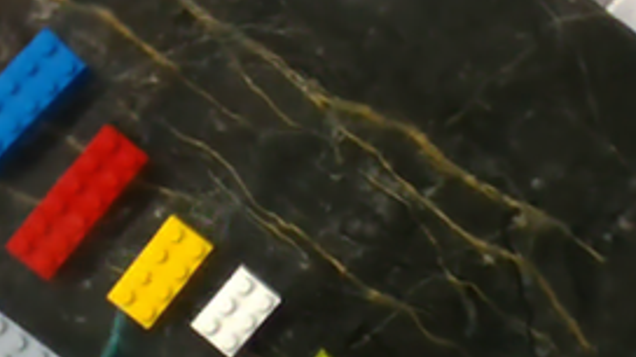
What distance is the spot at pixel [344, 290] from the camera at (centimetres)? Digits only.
32.6
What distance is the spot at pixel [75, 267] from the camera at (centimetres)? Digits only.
32.2
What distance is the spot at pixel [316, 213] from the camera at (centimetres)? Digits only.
32.5
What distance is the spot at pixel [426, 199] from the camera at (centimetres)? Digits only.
32.6
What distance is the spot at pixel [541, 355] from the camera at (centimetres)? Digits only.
32.9
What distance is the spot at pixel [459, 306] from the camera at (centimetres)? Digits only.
32.7
